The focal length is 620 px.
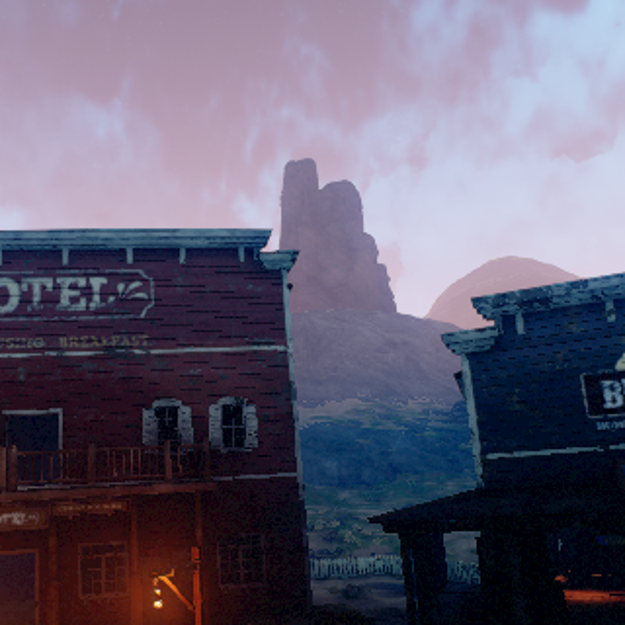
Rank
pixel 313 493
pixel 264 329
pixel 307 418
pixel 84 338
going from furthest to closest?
pixel 307 418, pixel 313 493, pixel 264 329, pixel 84 338

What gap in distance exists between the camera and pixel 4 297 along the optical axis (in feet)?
59.7

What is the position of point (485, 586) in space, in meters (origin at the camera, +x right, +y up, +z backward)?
(3.78, -6.19, -14.07)

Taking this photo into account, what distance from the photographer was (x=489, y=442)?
1574cm

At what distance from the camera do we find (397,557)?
107 ft

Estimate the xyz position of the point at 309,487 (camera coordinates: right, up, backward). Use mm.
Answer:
(-430, -14714, -51157)

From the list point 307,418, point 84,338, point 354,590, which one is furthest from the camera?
point 307,418

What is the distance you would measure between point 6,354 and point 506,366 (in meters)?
14.0

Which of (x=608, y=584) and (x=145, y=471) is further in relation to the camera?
(x=608, y=584)

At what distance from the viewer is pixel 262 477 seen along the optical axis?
60.7 feet

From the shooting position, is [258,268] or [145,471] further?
[258,268]

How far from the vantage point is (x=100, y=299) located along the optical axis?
18.9 meters

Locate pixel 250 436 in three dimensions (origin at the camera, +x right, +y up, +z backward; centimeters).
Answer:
(-195, -386, -1875)

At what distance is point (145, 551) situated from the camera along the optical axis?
17.0m

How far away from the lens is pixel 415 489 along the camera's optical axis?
49.7 metres

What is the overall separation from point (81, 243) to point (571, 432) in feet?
48.0

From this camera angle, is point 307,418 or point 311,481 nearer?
point 311,481

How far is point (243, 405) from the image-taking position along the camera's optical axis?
1906cm

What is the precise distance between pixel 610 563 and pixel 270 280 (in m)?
14.4

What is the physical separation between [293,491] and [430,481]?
35.6m

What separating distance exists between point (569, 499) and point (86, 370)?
13180 mm

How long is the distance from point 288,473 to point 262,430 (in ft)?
4.98

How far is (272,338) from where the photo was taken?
1993cm
